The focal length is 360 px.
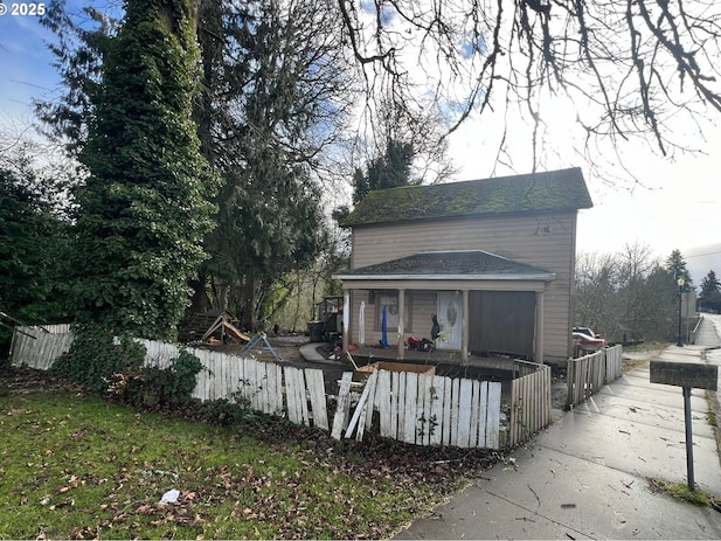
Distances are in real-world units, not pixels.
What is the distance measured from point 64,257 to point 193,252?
2.99m

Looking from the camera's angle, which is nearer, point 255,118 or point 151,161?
point 151,161

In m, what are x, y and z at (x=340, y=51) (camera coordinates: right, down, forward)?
(-0.26, -2.87, 4.75)

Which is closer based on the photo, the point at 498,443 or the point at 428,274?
the point at 498,443

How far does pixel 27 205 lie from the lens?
11889 millimetres

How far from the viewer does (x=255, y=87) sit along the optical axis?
557 inches

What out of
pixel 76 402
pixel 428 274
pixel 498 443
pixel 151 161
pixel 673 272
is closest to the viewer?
pixel 498 443

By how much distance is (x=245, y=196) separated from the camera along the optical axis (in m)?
16.2

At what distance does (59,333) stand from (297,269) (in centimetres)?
1224

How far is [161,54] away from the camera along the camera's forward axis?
9.32 meters

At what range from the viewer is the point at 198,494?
3935mm

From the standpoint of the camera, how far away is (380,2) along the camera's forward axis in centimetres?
412

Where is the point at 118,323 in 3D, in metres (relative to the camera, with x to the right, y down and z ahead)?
(-5.84, 1.27, 8.84)

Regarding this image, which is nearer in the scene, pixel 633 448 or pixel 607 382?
pixel 633 448

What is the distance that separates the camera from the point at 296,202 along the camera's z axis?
18.3m

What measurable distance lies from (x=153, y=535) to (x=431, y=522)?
2.59 metres

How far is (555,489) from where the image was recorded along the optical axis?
14.2 ft

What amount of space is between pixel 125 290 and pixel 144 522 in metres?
6.63

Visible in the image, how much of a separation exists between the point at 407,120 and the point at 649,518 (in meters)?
5.09

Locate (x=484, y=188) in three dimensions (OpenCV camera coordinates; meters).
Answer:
(5.29, -3.49, 15.37)

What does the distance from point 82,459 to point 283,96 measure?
33.6 ft

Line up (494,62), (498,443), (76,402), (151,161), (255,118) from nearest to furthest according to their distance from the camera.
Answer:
(494,62)
(498,443)
(76,402)
(151,161)
(255,118)

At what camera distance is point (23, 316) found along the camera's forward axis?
11.0 m
